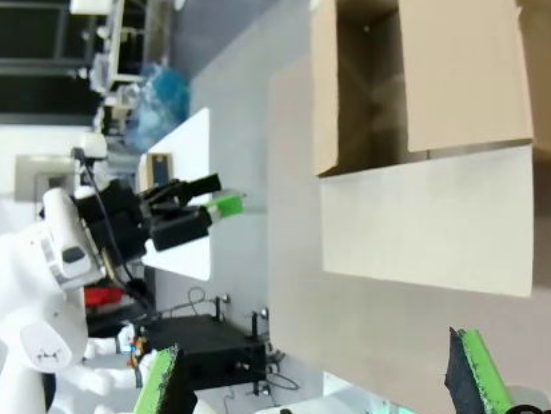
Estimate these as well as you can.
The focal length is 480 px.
From the lens, the spot at pixel (x=396, y=215) is about 529 mm away.
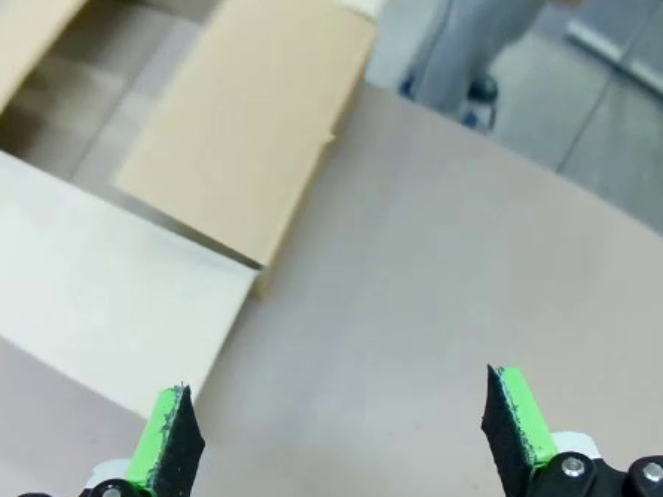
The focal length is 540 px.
From the lens, the spot at pixel (x=159, y=348) is about 358 mm away.
